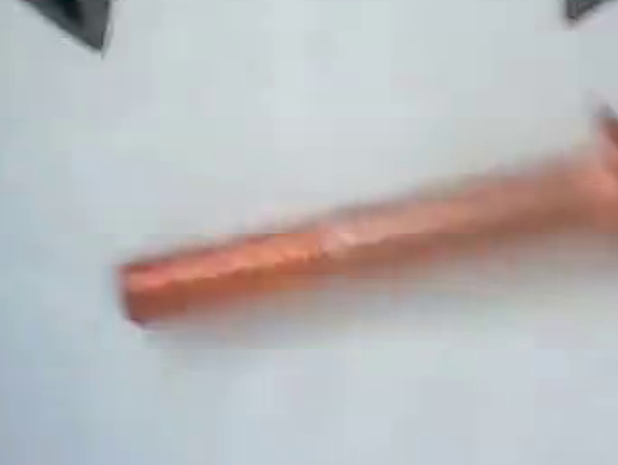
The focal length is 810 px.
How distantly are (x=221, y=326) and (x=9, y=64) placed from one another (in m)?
0.10

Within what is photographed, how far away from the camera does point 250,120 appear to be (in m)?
0.24

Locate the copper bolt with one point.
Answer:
(402, 219)

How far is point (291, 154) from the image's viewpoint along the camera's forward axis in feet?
0.79

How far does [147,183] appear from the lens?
242 millimetres

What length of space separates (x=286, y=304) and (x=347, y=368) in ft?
0.09

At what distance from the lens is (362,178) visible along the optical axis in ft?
0.80

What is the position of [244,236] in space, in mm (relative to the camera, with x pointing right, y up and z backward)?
(-19, -1, -247)

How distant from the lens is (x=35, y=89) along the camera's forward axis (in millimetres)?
233

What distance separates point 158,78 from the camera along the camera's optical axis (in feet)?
0.77

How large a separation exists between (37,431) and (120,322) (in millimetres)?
44

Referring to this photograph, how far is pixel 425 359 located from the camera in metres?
0.26

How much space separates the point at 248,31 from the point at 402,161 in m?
0.06

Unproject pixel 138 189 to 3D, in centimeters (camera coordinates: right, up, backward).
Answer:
(-5.1, 1.3, -24.2)

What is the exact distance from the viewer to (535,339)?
260 mm
